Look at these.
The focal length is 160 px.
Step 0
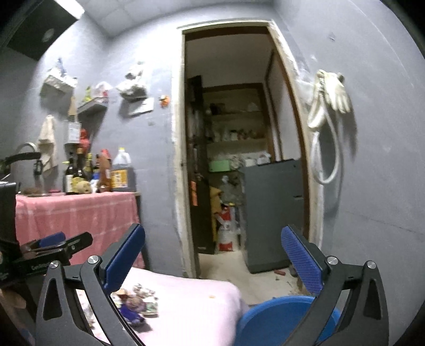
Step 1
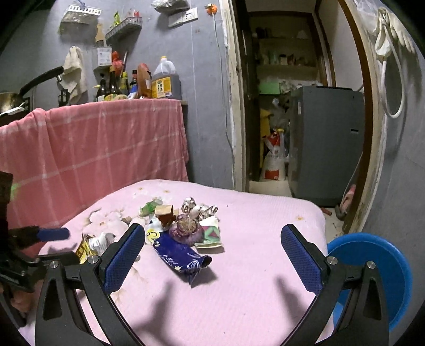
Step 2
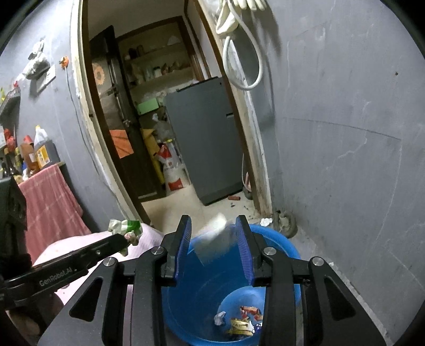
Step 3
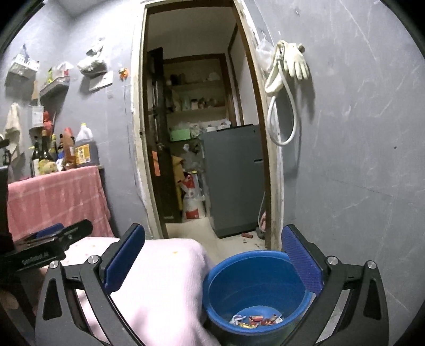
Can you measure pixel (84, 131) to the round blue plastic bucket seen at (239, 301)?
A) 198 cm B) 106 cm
B
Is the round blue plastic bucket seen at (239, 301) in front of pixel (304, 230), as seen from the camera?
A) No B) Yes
B
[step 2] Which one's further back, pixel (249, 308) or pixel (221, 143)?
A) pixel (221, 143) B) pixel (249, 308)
A
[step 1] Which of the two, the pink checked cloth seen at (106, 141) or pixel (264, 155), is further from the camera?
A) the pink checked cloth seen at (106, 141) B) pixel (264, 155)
B
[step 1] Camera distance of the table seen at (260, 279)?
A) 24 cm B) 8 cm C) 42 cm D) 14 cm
D
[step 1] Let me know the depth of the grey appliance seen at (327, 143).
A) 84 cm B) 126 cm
A
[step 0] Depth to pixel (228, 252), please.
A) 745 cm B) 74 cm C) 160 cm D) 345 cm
C
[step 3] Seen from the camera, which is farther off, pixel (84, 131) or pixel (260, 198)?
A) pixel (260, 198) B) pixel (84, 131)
A
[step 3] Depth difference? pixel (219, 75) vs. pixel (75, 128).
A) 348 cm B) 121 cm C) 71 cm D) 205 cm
B
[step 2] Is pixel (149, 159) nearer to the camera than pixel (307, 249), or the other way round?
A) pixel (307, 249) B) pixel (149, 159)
A
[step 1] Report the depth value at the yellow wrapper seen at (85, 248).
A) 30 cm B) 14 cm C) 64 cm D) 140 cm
B
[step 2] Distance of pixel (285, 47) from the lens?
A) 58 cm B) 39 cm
B
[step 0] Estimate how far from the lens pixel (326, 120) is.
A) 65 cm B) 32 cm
A
